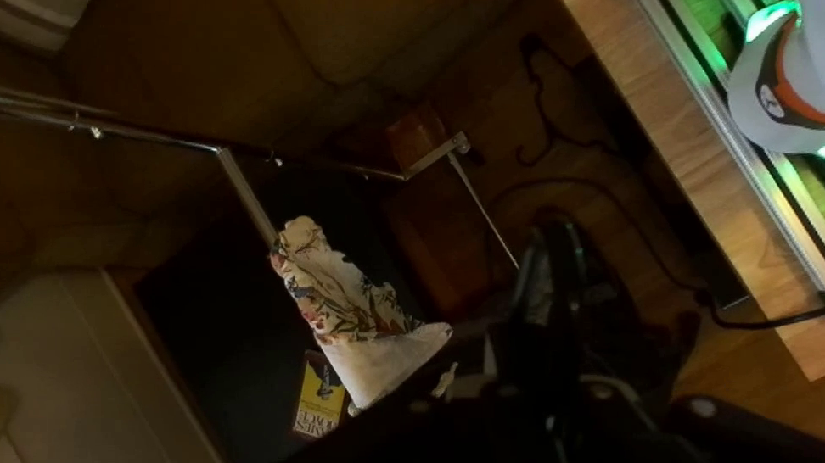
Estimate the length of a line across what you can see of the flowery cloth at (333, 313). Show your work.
Physical size ≈ 24.2 cm
Endpoints: (272, 266), (412, 374)
Size in the image = √((412 − 272)² + (374 − 266)²) = 177 px
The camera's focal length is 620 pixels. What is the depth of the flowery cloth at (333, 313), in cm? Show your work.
Distance from the camera = focal length × physical size / size in the image = 620 × 24.2 / 177 = 84.8 cm
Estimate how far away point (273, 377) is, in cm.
128.1
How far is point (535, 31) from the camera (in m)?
1.488
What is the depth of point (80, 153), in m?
1.323
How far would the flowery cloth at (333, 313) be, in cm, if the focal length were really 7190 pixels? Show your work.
Distance from the camera = focal length × physical size / size in the image = 7190 × 24.2 / 177 = 983.0 cm
